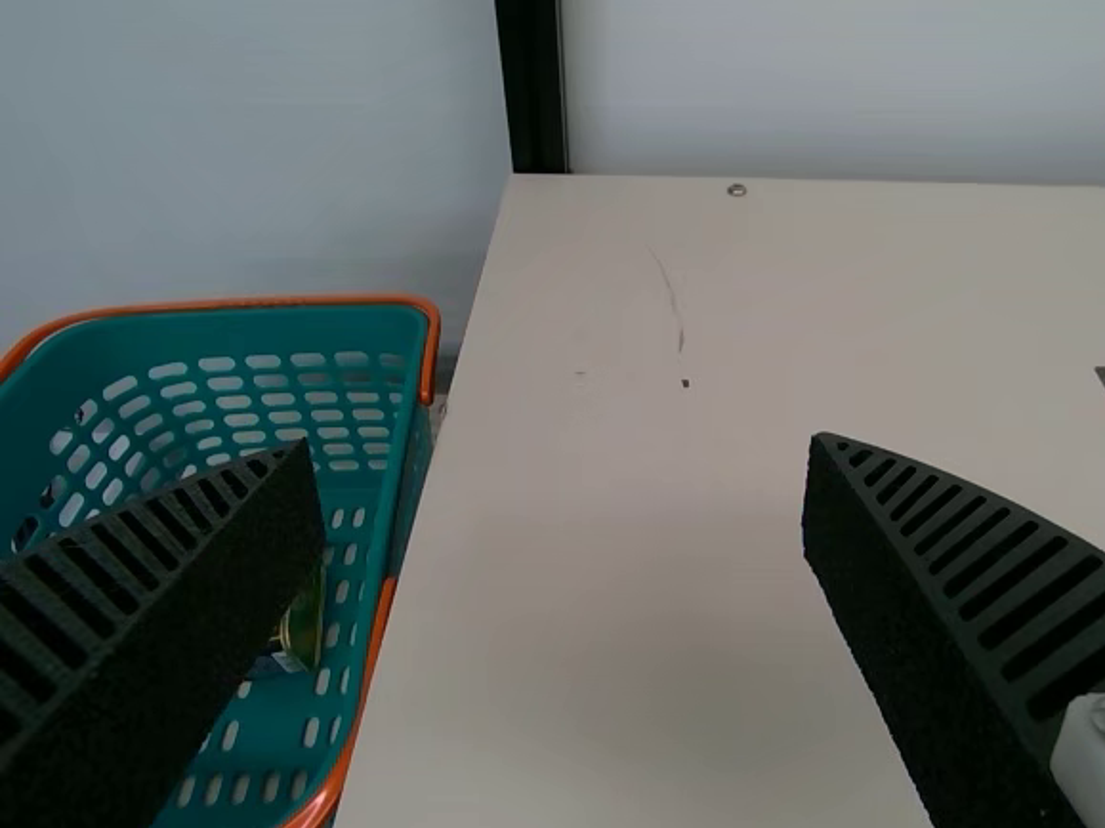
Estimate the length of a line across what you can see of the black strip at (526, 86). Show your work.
Real size ≈ 4.0 cm
Edge pixels: (505, 88), (562, 84)
Size in pixels = √((562 - 505)² + (88 - 84)²) = 57 px
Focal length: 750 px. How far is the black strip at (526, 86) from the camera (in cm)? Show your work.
Depth = focal length × real size / size in pixels = 750 × 4.0 / 57 = 52.6 cm
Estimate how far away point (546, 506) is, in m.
0.358
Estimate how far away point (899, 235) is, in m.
0.511
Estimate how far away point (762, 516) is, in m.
0.354
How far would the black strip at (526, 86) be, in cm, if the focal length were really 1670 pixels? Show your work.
Depth = focal length × real size / size in pixels = 1670 × 4.0 / 57 = 117.2 cm
